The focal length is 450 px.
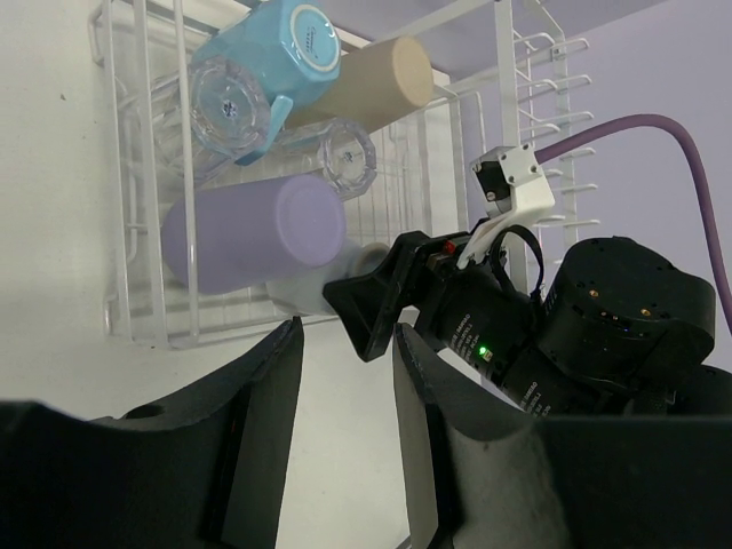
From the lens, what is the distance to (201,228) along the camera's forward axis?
30.9cm

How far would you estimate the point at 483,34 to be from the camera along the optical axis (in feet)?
2.127

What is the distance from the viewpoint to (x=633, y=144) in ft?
2.122

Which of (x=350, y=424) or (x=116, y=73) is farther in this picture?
(x=350, y=424)

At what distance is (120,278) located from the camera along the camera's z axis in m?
0.356

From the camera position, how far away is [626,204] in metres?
0.663

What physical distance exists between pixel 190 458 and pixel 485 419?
1.75 inches

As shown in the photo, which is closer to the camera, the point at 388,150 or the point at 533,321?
the point at 533,321

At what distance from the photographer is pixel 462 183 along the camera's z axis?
2.588 feet

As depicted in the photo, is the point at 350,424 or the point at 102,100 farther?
the point at 350,424

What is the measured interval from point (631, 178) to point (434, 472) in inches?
28.55

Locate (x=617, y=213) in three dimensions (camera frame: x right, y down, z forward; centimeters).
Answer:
(38.2, -9.7, 67.2)

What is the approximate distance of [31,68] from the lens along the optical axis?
322 mm

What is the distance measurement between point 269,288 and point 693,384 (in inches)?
13.81

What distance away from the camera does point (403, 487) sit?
627mm

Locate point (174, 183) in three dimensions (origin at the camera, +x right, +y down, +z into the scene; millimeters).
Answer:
(-171, -84, 400)

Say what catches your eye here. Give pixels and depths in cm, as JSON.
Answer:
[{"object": "purple cup", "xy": [253, 243], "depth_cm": 28.3}]

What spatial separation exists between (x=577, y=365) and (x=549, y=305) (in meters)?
0.032
